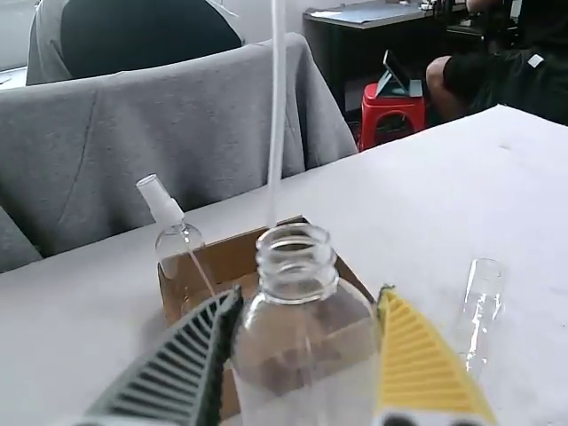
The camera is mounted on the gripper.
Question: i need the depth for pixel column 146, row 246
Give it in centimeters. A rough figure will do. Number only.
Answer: 50

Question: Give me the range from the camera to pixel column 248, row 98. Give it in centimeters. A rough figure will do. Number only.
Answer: 51

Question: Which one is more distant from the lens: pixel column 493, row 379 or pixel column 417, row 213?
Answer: pixel column 417, row 213

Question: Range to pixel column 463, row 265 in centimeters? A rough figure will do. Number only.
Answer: 40

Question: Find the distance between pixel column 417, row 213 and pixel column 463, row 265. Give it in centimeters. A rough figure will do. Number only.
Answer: 10

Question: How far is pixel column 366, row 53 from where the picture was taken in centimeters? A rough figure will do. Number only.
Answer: 176

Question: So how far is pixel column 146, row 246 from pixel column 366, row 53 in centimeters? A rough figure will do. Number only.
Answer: 156

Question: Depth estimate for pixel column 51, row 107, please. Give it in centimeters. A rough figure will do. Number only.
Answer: 43

